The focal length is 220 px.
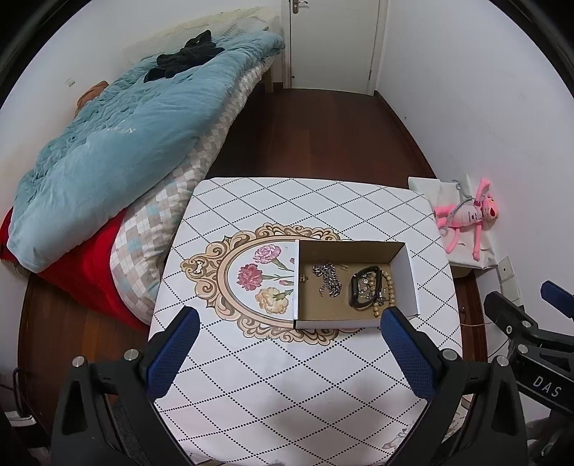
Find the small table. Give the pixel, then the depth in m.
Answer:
(287, 386), 0.274 m

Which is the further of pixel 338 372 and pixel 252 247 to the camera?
pixel 252 247

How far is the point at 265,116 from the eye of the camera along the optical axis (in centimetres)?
148.5

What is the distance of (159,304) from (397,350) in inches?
14.95

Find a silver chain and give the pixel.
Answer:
[328, 280]

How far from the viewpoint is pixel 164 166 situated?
435mm

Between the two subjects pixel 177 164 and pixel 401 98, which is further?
pixel 401 98

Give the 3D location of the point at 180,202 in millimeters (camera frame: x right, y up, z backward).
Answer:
(-258, 98, -474)

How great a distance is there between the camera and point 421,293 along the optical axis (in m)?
0.342

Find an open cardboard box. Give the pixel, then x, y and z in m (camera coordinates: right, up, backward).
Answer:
[405, 283], at (0.180, -0.061, -0.305)

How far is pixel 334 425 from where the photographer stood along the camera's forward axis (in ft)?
0.780

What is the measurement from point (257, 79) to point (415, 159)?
3.747ft

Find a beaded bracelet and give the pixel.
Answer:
[386, 290]

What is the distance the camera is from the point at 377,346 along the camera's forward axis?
30.1cm

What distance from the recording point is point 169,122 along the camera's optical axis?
0.419 m

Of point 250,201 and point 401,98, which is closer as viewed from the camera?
point 250,201

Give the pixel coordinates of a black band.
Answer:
(358, 292)

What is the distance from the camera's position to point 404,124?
133.4cm

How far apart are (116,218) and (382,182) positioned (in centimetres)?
120.4

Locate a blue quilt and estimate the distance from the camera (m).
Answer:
(114, 143), 0.328 m

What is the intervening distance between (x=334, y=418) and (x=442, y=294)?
0.960ft

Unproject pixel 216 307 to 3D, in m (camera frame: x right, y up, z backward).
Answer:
(-0.119, -0.104, -0.337)

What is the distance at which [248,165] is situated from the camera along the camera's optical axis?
1172 millimetres
